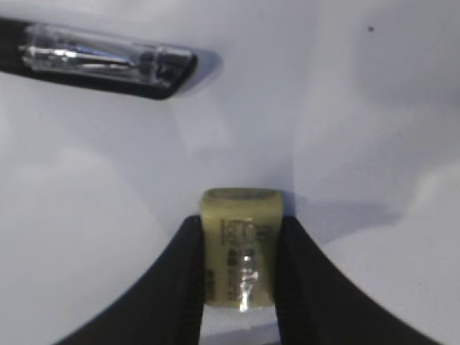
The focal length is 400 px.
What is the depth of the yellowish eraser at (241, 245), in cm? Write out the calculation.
Physical size ~ 3.5 cm
Opposite edges: (241, 187), (241, 311)
Size in pixels = 311 - 187 = 124 px
Depth = focal length * physical size / size in pixels = 400 * 3.5 / 124 = 11.3 cm
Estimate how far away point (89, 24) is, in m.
0.095
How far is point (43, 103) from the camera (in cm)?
10.3
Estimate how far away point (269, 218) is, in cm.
10.6
